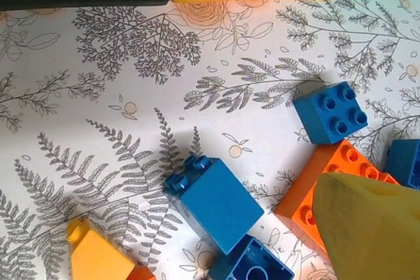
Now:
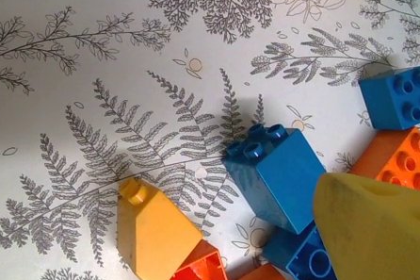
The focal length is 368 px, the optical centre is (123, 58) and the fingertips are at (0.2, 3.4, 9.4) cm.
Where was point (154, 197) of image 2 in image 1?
[86, 235]
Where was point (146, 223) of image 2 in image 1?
[80, 260]
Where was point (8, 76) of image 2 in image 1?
out of view
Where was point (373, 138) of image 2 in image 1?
[312, 152]
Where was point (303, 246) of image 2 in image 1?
[238, 265]
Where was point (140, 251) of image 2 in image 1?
out of view
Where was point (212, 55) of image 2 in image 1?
[145, 96]
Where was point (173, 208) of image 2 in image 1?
[105, 243]
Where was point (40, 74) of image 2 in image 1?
out of view
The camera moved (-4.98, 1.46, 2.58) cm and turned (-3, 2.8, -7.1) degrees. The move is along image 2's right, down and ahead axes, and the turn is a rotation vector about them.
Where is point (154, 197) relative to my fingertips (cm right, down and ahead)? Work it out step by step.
In image 1: (86, 235)
Lens distortion: small
Corrected for the turn = (86, 235) rotated by (3, -2.8, 7.1) degrees = (49, 206)
Disparity in x = 49 - 154 = -105 px
Pixels from centre = 49 - 123 = -74 px
Depth = (focal length * move right - pixels from centre * move ahead) / disparity = (368 * (-4.98) - (-74) * 2.58) / (-105) = (-1832.64 - (-190.92)) / (-105) = -1641.72 / (-105) = 15.6 cm
Right of the camera = (x - centre x) * depth / focal length = (154 - 123) * 15.6 / 368 = 1.3 cm
Down from the camera = (y - centre y) * depth / focal length = (197 - 58) * 15.6 / 368 = 5.9 cm
From the fingertips = (right, down, depth) - fingertips = (1.3, 5.9, 15.6) - (0.2, 3.4, 9.4) = (1.1, 2.5, 6.2) cm
Is that point where the fingertips would close? no
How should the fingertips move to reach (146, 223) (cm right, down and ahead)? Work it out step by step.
In image 1: (80, 260)
Lens distortion: small
Corrected for the turn = (80, 260) rotated by (3, -2.8, 7.1) degrees = (40, 229)
Disparity in x = 40 - 146 = -106 px
Pixels from centre = 40 - 123 = -83 px
Depth = (focal length * move right - pixels from centre * move ahead) / disparity = (368 * (-4.98) - (-83) * 2.58) / (-106) = (-1832.64 - (-214.14)) / (-106) = -1618.5 / (-106) = 15.3 cm
Right of the camera = (x - centre x) * depth / focal length = (146 - 123) * 15.3 / 368 = 1.0 cm
Down from the camera = (y - centre y) * depth / focal length = (223 - 58) * 15.3 / 368 = 6.9 cm
From the fingertips = (right, down, depth) - fingertips = (1.0, 6.9, 15.3) - (0.2, 3.4, 9.4) = (0.8, 3.5, 5.9) cm
Is that point where the fingertips would close? no
